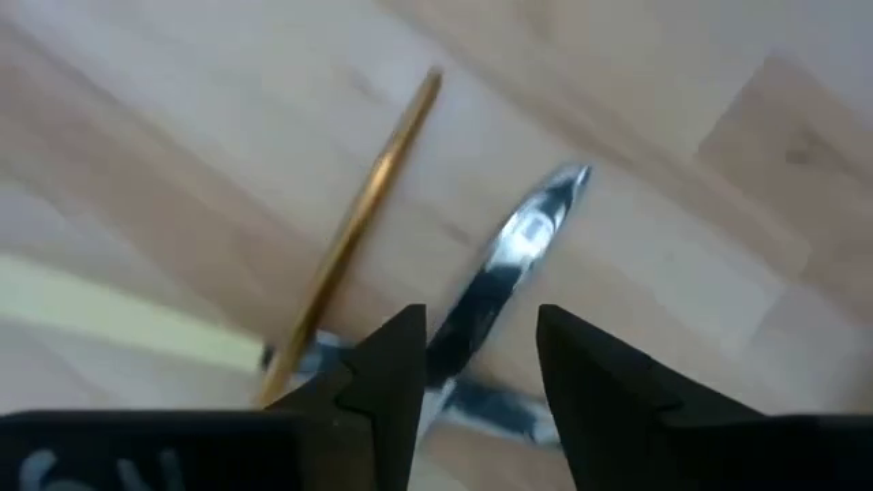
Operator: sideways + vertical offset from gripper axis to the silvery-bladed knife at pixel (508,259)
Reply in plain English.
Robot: 1.0 cm to the right and 0.1 cm up in the gripper frame.
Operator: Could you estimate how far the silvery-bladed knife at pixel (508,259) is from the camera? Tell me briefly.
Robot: Roughly 14.3 cm.
